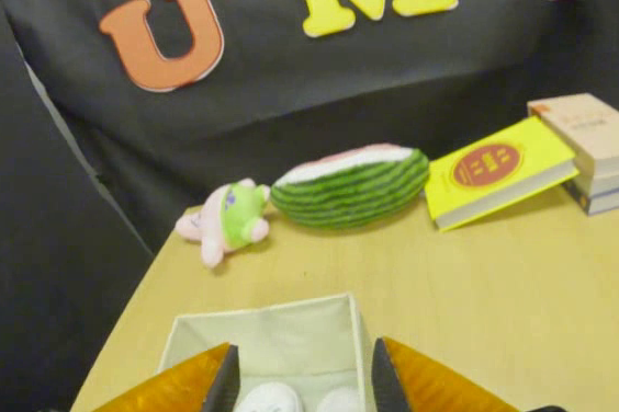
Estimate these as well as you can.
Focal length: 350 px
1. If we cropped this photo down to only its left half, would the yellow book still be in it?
no
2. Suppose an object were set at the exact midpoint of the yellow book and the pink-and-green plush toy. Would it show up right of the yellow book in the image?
no
